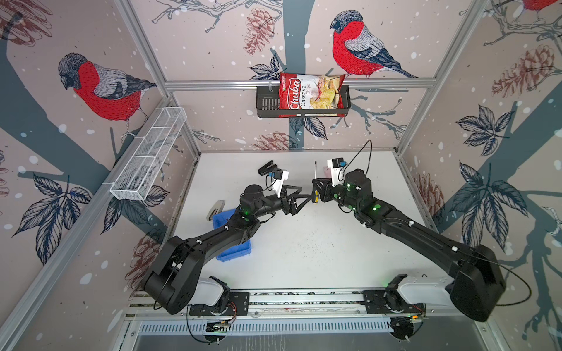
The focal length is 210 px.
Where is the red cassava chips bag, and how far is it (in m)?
(297, 91), 0.893 m
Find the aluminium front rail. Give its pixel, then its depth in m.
(352, 304), 0.759 m
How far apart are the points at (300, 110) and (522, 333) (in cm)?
101.6
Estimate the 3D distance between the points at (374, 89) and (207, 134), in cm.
89.2
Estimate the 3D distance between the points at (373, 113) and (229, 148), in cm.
81.9
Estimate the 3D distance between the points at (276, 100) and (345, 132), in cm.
45.6
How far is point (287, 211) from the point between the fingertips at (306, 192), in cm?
10.7
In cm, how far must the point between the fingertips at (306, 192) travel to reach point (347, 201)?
15.4
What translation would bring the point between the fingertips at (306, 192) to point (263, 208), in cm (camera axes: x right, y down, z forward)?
-14.4, 4.5, -6.6
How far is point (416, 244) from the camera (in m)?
0.498
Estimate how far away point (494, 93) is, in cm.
68.2
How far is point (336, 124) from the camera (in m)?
1.164
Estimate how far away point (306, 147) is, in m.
1.262
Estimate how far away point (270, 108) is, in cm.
94.9
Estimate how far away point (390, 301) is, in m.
0.673
